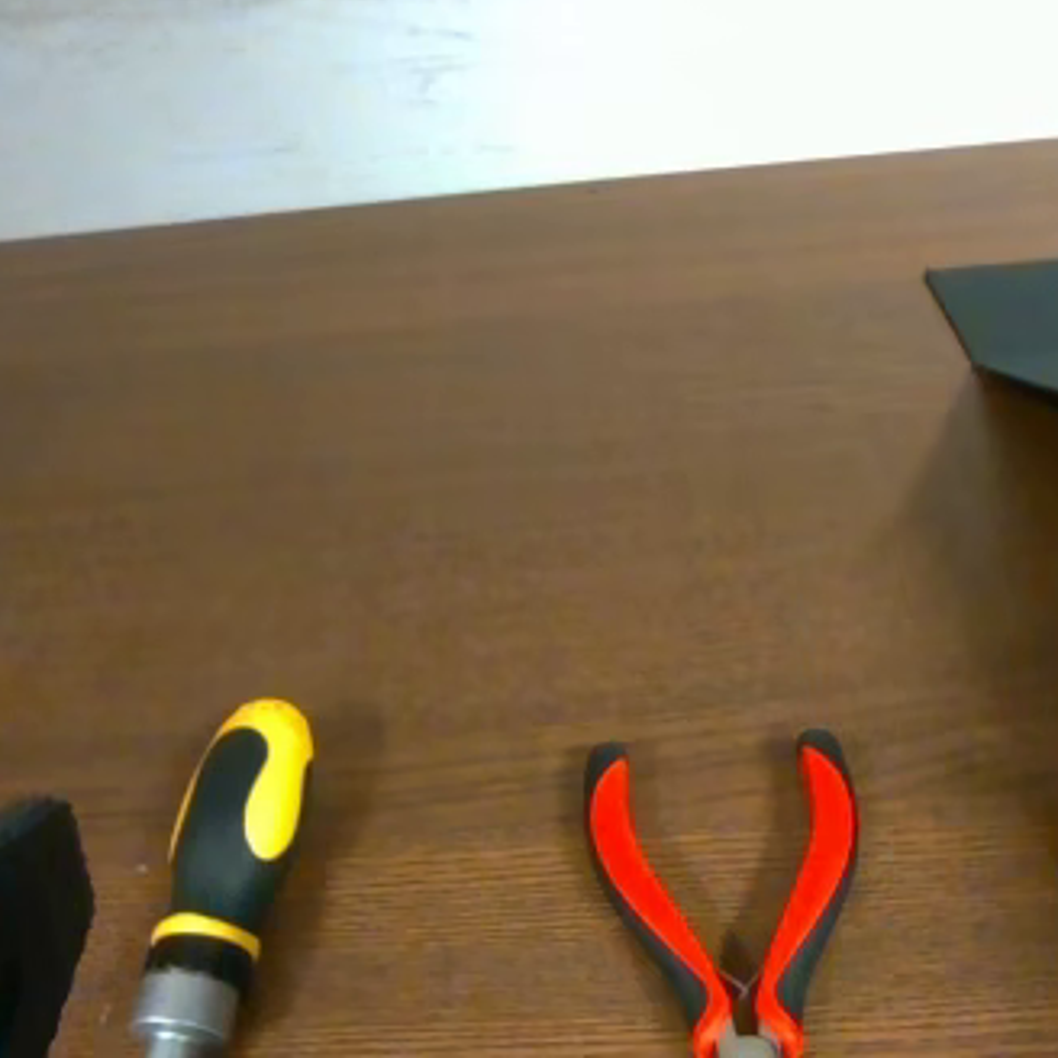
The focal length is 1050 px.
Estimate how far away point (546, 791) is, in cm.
28.3
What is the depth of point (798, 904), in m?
0.241
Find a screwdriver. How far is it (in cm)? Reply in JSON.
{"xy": [243, 801], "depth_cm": 25.3}
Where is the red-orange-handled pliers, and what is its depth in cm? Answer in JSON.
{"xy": [637, 891], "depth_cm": 24.5}
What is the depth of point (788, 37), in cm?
56.0
